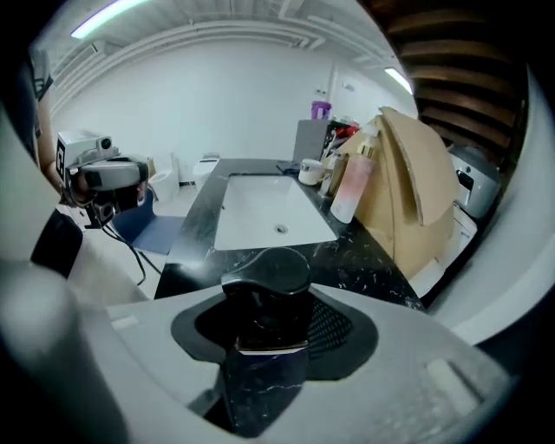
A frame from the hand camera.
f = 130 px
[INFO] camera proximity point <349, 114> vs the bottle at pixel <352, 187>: The bottle at pixel <352, 187>
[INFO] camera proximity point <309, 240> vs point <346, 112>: Point <309, 240>
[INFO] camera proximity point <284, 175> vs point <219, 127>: Point <284, 175>
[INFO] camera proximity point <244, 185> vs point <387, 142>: Point <387, 142>
